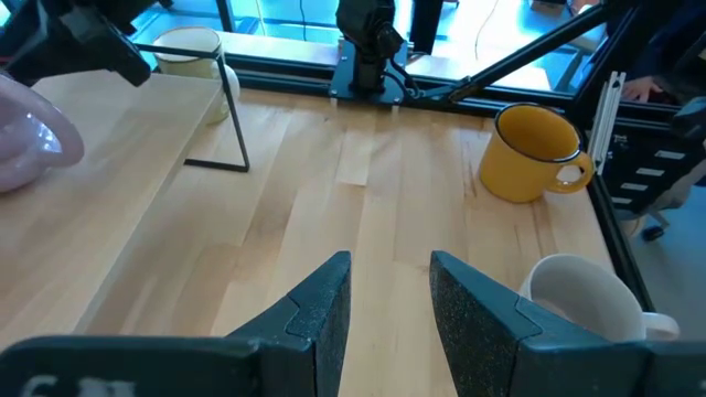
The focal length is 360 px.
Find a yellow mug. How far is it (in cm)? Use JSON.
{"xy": [535, 141], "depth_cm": 50.9}
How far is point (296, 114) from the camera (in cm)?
61.1
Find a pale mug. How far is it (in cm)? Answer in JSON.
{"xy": [569, 286], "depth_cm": 37.0}
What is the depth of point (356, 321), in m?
0.397
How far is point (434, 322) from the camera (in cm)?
40.1
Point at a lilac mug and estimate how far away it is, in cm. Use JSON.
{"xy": [40, 138], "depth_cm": 29.3}
